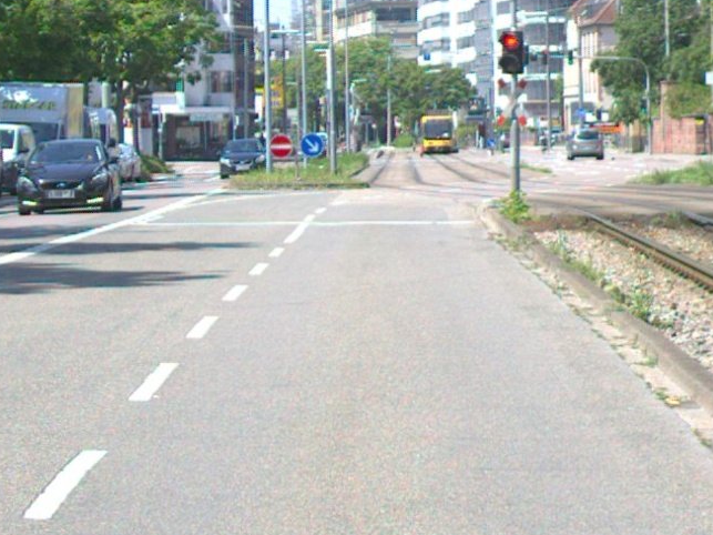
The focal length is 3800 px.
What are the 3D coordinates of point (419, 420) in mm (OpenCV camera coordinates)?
(317, 758, 19049)

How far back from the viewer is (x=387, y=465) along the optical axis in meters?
16.7

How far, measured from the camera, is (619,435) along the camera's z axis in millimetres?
18206

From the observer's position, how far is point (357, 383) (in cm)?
2150

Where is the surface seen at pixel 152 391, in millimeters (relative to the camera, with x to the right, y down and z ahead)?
(-1133, 683, 21081)

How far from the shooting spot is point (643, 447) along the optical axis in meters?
17.6

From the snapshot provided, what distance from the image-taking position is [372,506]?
1481 cm

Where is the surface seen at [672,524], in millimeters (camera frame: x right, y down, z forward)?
(1183, 955, 14254)

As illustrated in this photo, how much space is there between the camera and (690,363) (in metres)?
22.9

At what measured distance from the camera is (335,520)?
14322 mm

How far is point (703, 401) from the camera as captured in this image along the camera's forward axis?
20284mm

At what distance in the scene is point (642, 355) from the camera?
24.1 m
